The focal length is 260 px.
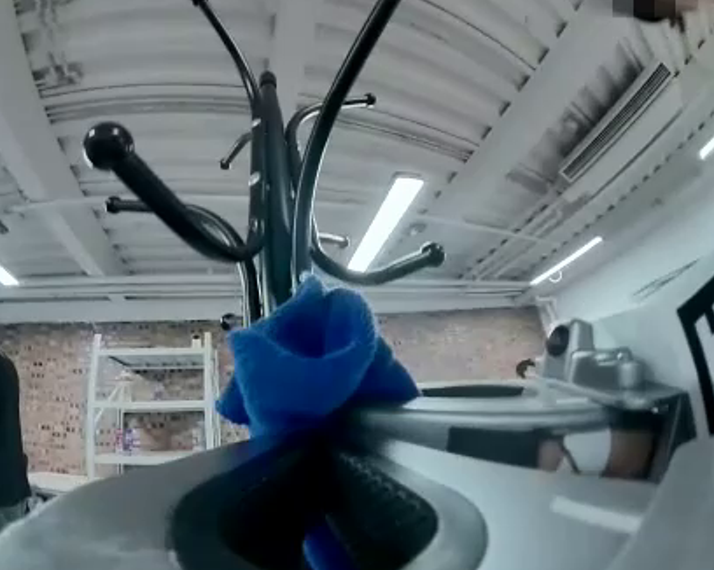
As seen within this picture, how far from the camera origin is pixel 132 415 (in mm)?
1781

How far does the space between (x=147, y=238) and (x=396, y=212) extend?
89.21 inches

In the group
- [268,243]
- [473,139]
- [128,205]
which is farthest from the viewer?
[473,139]

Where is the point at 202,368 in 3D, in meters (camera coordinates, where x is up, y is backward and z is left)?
(-0.842, -2.291, 1.545)

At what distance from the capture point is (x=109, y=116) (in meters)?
1.054

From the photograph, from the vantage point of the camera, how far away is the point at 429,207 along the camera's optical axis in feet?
8.822

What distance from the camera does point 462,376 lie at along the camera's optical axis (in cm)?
366.8

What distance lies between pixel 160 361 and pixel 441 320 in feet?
12.098

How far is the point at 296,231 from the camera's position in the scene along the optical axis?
0.166 m

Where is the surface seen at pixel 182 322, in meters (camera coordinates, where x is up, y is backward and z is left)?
(-0.398, -2.432, 1.859)

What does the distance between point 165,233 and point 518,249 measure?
446.3 centimetres

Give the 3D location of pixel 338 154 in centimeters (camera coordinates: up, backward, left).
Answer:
(99.1, -189.5, 11.9)

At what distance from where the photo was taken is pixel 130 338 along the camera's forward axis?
6.893 feet

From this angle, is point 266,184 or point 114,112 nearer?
point 266,184

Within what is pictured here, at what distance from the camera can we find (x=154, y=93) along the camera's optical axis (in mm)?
1083

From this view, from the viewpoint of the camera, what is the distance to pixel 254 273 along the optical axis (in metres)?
0.160

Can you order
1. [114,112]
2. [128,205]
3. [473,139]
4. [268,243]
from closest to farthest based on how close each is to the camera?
[268,243], [128,205], [114,112], [473,139]

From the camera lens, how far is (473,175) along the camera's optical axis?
225.5cm

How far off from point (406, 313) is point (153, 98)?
3581 mm

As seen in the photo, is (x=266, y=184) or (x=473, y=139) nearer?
(x=266, y=184)

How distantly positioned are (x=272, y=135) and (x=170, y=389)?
9.097ft

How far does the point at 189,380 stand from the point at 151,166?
198.1 cm

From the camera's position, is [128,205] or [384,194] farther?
[384,194]
